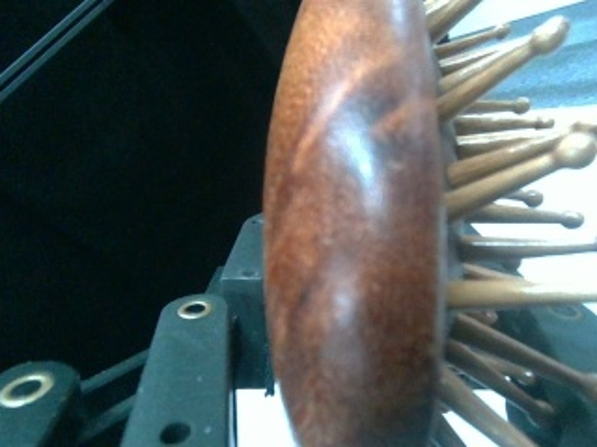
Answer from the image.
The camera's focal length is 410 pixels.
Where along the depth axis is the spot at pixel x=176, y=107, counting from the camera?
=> 45.8 in.
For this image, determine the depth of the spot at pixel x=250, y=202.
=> 54.1 in.
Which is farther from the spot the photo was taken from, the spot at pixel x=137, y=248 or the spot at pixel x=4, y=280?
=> The spot at pixel x=137, y=248.
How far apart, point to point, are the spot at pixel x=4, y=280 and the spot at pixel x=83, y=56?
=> 23.3 in.
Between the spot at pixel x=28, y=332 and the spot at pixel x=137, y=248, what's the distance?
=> 13.4 in.
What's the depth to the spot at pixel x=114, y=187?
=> 44.5 in.
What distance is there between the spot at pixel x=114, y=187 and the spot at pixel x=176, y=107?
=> 11.1 in.
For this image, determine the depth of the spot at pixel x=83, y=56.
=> 39.2 in.
